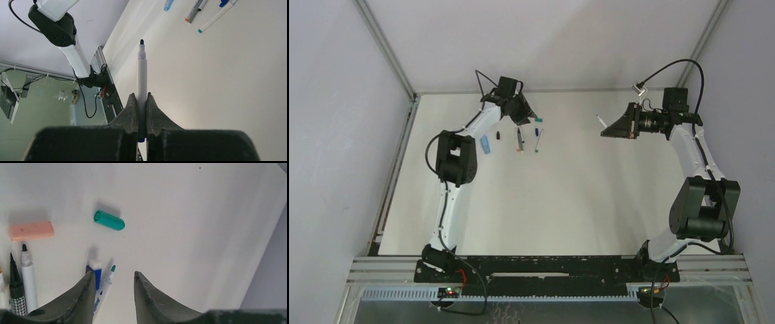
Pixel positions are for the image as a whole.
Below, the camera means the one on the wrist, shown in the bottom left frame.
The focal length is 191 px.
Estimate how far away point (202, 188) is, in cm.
26.3
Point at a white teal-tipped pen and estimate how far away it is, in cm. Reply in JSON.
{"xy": [104, 290], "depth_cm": 21.3}
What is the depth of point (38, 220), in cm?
14.8
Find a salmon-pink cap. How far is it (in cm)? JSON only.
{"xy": [31, 231], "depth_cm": 14.1}
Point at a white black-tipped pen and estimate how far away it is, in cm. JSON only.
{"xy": [29, 279], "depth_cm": 15.3}
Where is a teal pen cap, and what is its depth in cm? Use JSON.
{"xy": [109, 220], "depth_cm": 17.9}
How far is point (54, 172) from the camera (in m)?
0.142
